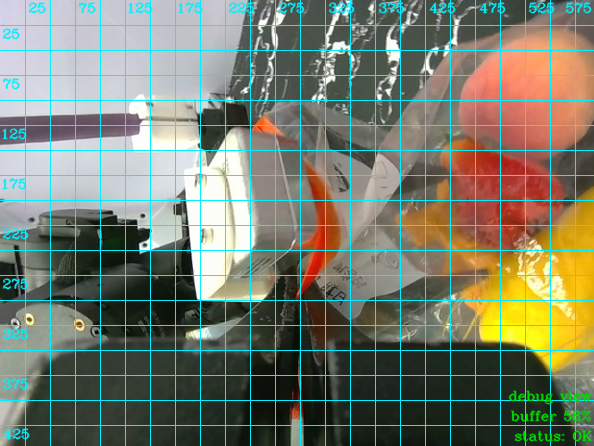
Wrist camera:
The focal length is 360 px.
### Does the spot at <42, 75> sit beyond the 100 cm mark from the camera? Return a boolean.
false

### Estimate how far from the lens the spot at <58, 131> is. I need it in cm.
approximately 10.2 cm

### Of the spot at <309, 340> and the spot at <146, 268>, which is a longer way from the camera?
the spot at <146, 268>

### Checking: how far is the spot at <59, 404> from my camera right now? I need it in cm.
approximately 3.0 cm

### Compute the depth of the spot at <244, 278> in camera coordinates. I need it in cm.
approximately 11.8 cm

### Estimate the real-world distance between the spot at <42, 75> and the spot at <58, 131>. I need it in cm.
approximately 57.0 cm

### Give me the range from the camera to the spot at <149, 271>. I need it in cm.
approximately 20.4 cm

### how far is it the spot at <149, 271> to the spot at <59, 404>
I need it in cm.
approximately 18.5 cm

